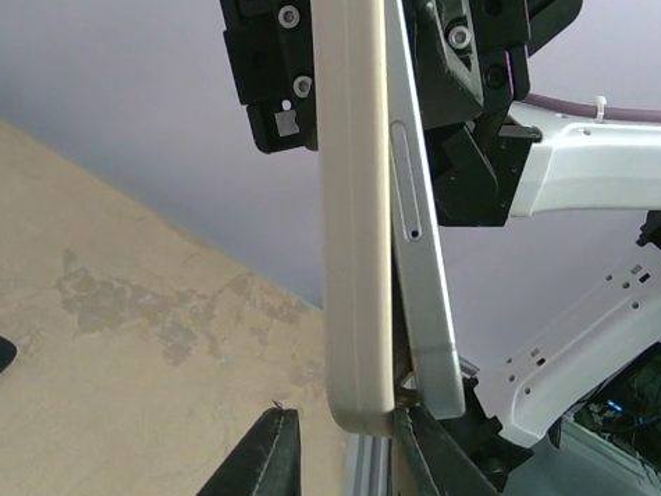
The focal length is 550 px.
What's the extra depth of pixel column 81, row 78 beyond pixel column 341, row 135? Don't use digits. Sixty-four centimetres
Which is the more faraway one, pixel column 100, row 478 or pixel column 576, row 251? Pixel column 576, row 251
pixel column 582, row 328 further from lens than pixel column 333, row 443 No
